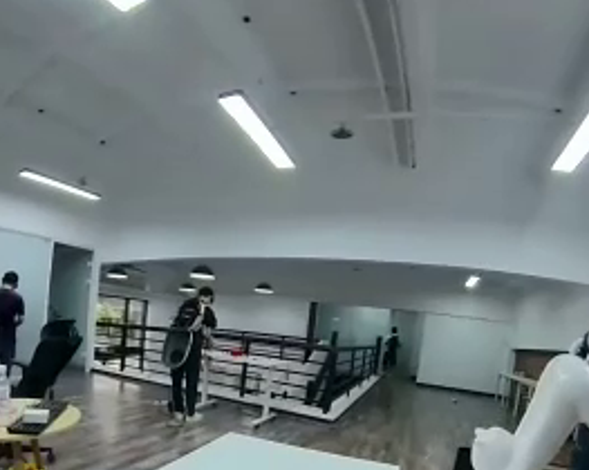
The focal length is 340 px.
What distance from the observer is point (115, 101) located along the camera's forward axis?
13.244ft

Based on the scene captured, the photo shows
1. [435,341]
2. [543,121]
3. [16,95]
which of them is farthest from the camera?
[435,341]

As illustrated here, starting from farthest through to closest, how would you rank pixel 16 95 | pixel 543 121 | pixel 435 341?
pixel 435 341
pixel 16 95
pixel 543 121

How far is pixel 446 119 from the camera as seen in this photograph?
145.95 inches

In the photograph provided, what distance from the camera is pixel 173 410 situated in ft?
11.206

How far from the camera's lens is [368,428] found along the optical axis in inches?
145.89

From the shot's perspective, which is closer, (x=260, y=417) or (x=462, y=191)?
(x=260, y=417)

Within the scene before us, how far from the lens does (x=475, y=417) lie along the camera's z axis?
4.781 m

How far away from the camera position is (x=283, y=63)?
11.215 ft

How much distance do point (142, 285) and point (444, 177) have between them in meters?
5.244

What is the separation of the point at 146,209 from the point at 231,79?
293.2cm

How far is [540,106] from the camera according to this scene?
303.2 cm

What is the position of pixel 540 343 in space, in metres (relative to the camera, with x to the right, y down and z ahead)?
(4.426, 1.574, 5.178)

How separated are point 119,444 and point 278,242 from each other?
10.571 ft

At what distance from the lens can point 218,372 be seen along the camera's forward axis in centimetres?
463.5

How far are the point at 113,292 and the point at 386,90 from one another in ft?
17.811

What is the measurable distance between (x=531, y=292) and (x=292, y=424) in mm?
5067

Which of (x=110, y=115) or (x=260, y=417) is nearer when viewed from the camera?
(x=260, y=417)

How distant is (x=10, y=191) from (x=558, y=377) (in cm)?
628.5

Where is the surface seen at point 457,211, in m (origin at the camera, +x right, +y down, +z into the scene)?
(1.999, -0.376, 4.200)

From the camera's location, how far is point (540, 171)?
3.992m

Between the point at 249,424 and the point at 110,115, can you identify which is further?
the point at 110,115

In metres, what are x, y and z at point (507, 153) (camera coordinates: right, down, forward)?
(2.548, -1.141, 4.054)
